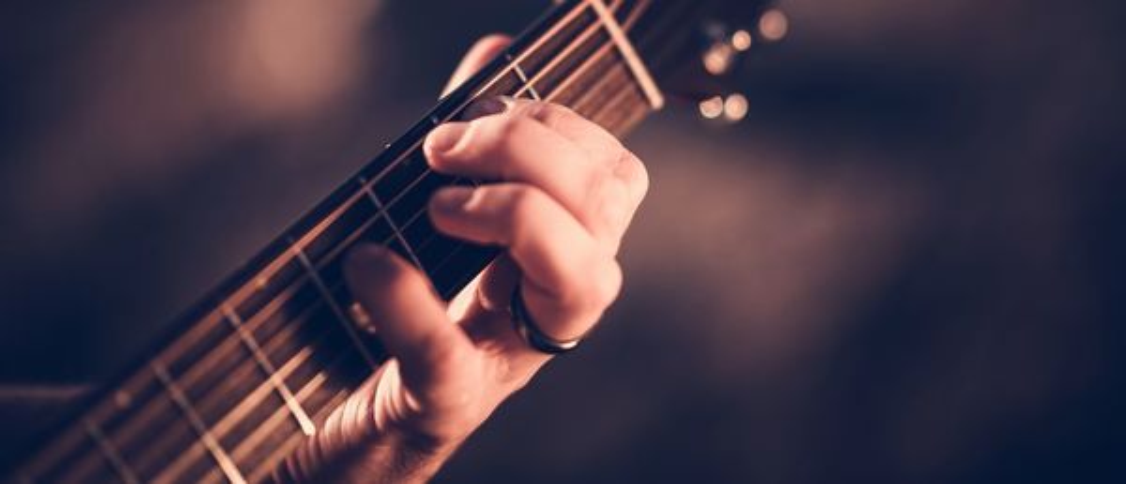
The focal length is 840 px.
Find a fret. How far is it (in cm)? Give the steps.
Location: (271, 372)
Edges: (224, 306), (312, 434)
Span in the image = √((312 − 224)² + (434 − 306)²) = 155 px
Real span ≈ 4.4 cm
Depth = focal length × real span ÷ span in the image = 840 × 4.4 ÷ 155 = 23.8 cm
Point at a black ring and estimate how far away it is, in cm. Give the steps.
Location: (535, 331)
Edges: (509, 306), (562, 353)
Span in the image = √((562 − 509)² + (353 − 306)²) = 71 px
Real span ≈ 2.2 cm
Depth = focal length × real span ÷ span in the image = 840 × 2.2 ÷ 71 = 26.0 cm
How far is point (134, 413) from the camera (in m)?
0.226
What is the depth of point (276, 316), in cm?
23.7
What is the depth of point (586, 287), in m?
0.247
